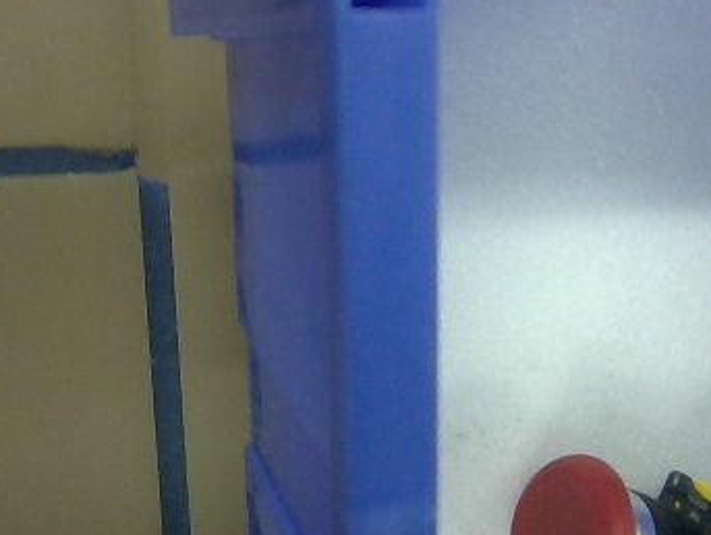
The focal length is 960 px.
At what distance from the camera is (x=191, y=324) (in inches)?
13.18

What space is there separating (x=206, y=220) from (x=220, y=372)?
54mm

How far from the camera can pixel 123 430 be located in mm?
339

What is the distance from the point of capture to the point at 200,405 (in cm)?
34.1

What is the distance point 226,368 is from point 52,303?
2.53 inches

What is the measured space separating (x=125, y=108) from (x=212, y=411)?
11.1cm

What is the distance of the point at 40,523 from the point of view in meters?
0.341

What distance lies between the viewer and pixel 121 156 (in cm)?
32.0

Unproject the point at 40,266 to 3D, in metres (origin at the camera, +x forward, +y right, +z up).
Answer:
(0.323, -0.108, 0.000)

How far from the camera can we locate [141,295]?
0.330 meters

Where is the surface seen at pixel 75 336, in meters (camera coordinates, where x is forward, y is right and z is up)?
(0.330, -0.097, -0.024)

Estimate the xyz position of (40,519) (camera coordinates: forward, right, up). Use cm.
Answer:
(34.0, -11.3, -9.0)

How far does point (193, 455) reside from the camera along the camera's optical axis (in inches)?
13.54

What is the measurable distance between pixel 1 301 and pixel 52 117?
66 mm

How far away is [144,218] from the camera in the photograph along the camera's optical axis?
0.326 metres

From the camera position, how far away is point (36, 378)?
0.331m

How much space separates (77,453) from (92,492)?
1.6 centimetres
